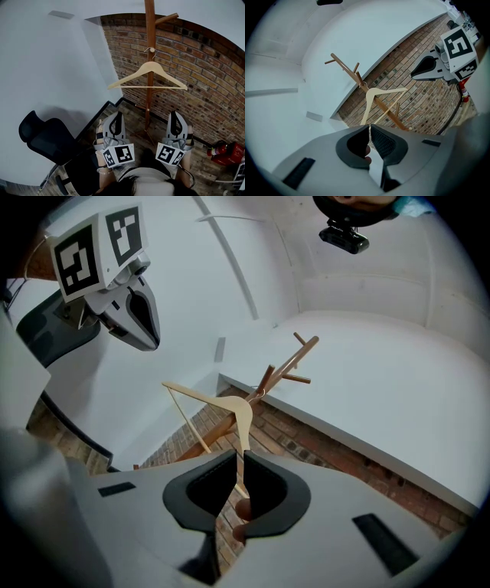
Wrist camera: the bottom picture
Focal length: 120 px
(1) Estimate how far from the lens the spot at pixel (206, 299) is. Answer in cm. Round it. Answer in JSON.
Solution: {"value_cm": 78}
(2) How far away does the spot at pixel (294, 318) sit from the point where this was shot (cm)? Round it. Answer in JSON.
Solution: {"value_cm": 129}
(3) Tell which is farther away: the spot at pixel (170, 359) or the spot at pixel (273, 391). Answer in JSON.
Solution: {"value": "spot at pixel (170, 359)"}
(4) I need to know which of the spot at pixel (216, 308) and the spot at pixel (281, 454) is farther from the camera. Answer in JSON.
Solution: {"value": "spot at pixel (216, 308)"}
(5) what is distance between the spot at pixel (294, 318) and the spot at pixel (170, 359)
Answer in cm. Round it. Answer in JSON.
Solution: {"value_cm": 149}
(6) the depth at the spot at pixel (162, 371) (cm)? Round it. Answer in JSON.
Solution: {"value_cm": 76}
